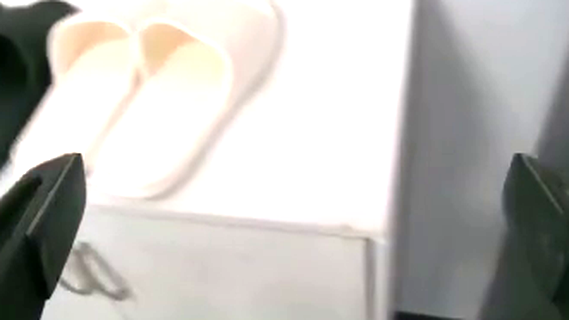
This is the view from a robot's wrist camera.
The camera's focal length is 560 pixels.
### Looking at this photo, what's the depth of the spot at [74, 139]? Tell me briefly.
It's about 16.5 inches away.

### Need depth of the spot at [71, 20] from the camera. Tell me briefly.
The camera is 18.2 inches from the spot at [71, 20].

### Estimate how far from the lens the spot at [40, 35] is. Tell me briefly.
Roughly 18.9 inches.

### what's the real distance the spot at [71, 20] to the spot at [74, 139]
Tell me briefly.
Best guess: 4.4 inches.

